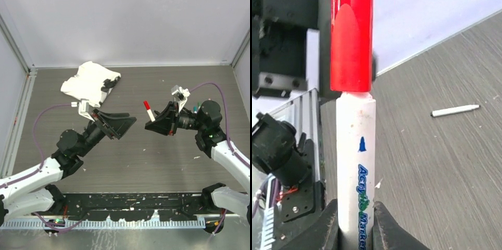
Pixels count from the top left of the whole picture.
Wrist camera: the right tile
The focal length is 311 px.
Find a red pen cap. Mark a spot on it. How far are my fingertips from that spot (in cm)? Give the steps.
Where the fingertips would meet: at (354, 206), depth ~ 14.9 cm
Red pen cap: at (351, 43), depth ~ 8.7 cm
Forward = object depth - fingertip depth = 8.7 - 14.9 = -6.2 cm
Right of the fingertips ~ 0.0 cm
Down from the fingertips ~ -5.3 cm
Total distance = sqrt(forward**2 + right**2 + down**2) = sqrt((-6.2)**2 + 0.0**2 + (-5.3)**2) = 8.2 cm
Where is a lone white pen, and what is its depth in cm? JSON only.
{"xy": [455, 109], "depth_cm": 53.5}
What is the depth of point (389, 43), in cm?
76.6
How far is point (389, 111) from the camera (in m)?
0.63
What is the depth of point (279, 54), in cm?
22.3
